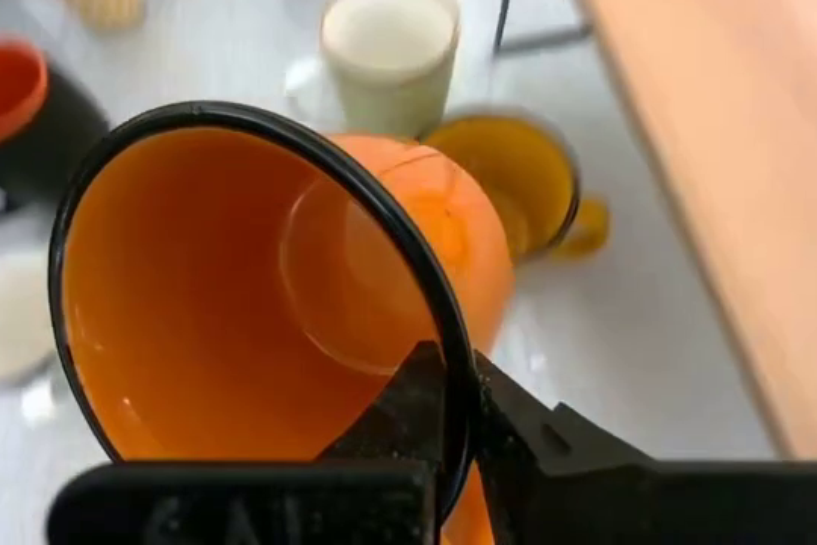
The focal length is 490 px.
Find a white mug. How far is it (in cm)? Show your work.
Position in the image: (389, 38)
Edges: (319, 57), (452, 71)
Size in the image = √((452 − 319)² + (71 − 57)²) = 134 px
Actual size ≈ 8.8 cm
Distance from the camera = focal length × actual size / size in the image = 490 × 8.8 / 134 = 32.2 cm
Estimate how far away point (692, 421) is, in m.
0.342
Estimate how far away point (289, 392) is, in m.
0.162
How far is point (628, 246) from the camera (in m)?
0.393
